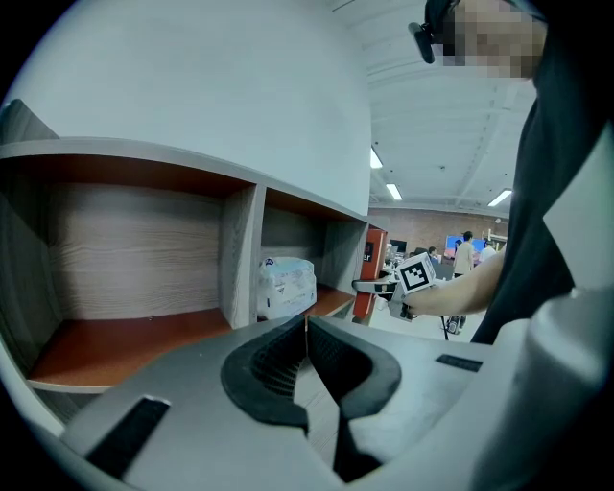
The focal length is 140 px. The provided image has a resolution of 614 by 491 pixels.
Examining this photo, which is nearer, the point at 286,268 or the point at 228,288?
the point at 228,288

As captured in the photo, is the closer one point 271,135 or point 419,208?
point 271,135

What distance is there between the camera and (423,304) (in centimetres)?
27.4

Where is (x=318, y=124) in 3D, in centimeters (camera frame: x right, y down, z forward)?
(3.3, -36.2, 35.3)

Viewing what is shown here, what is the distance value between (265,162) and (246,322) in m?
0.286

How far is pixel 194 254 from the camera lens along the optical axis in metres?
0.202

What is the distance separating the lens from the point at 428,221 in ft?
12.680

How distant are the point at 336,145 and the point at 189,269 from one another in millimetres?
536

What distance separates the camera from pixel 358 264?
38.2cm

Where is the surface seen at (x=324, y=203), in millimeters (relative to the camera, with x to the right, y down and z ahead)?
(28, -67, 220)

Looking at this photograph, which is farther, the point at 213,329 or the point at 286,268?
the point at 286,268

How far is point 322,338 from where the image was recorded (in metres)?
0.086

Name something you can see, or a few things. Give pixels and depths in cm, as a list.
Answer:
- book (370,274): 37.9 cm
- divider (240,255): 16.1 cm

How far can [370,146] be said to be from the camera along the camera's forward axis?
0.665m

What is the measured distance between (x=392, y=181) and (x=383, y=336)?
4593 mm

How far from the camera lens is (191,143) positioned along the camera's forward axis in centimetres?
16.2

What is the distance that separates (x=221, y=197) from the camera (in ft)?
0.687

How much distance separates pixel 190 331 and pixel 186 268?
0.099 m
